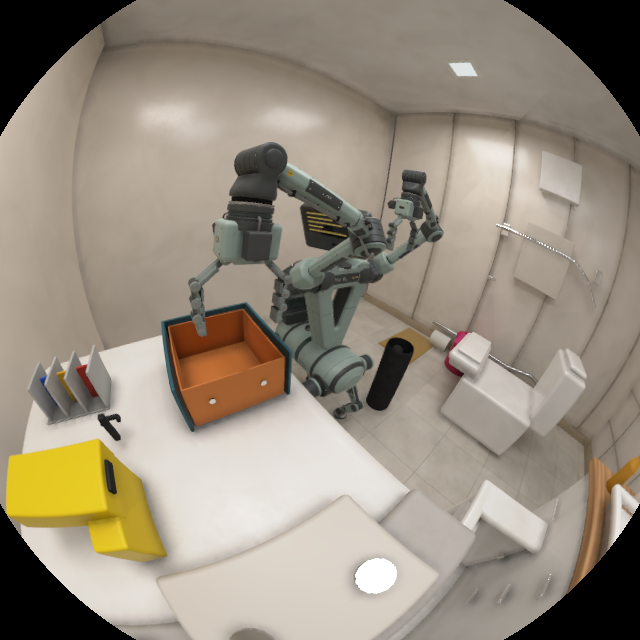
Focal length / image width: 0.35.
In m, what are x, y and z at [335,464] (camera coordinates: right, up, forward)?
(0.026, -0.245, 0.322)

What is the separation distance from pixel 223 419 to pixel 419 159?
2.91 meters

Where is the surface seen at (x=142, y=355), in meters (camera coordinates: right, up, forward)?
(-0.475, -0.095, 0.458)

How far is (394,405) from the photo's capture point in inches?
59.11

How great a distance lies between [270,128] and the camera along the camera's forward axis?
1.35m

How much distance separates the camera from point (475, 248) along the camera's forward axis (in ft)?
5.88

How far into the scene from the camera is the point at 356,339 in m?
2.22

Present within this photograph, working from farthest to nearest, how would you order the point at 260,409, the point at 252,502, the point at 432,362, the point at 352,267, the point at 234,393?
the point at 432,362 > the point at 352,267 > the point at 260,409 > the point at 234,393 > the point at 252,502

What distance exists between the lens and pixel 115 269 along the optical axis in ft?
3.78

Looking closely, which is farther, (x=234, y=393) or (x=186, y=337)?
(x=186, y=337)

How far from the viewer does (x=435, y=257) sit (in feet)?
7.19

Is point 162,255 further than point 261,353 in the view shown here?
Yes

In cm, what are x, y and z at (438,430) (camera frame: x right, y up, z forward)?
(84.8, -79.0, 130.0)

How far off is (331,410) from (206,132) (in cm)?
224.5

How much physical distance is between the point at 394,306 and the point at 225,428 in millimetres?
2741

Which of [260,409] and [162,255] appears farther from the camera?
[162,255]

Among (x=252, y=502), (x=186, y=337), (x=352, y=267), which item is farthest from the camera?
(x=352, y=267)

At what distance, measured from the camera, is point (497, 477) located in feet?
2.93

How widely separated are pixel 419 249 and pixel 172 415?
2653 mm

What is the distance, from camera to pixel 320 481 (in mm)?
291

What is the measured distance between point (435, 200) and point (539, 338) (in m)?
1.82

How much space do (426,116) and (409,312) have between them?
8.261 feet

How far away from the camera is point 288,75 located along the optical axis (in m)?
1.09
